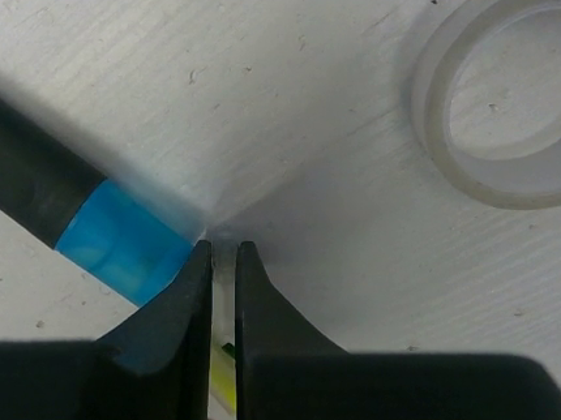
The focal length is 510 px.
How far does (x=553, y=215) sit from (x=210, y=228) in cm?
9.4

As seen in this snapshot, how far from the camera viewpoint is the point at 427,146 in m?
0.116

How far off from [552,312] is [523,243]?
0.025 m

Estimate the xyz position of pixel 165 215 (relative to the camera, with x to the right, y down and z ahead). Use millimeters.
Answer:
(-34, 2, 148)

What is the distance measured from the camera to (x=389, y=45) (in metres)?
0.125

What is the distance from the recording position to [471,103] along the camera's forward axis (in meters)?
0.129

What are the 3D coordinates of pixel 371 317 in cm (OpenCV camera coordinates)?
(2.7, 3.3, 15.8)

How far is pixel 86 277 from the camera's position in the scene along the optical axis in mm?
160

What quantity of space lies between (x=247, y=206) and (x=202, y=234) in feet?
0.054

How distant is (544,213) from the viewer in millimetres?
140

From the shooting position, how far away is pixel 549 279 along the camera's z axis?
0.148 meters

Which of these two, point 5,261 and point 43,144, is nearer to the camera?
point 43,144

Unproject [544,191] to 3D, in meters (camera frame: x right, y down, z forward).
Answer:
(0.060, -0.004, 0.118)

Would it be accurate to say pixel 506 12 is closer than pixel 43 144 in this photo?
Yes

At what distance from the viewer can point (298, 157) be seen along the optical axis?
0.138 meters

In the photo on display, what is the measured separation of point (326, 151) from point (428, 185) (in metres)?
0.029

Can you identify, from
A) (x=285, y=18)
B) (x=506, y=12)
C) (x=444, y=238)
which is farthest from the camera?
(x=444, y=238)

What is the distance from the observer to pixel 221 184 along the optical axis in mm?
143

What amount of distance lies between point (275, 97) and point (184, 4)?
0.107ft

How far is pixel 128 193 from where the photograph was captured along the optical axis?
0.146 m

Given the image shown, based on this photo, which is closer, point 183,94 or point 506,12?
point 506,12

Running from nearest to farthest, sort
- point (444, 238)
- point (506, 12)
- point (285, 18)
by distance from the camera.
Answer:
1. point (506, 12)
2. point (285, 18)
3. point (444, 238)

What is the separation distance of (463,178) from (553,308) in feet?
0.204
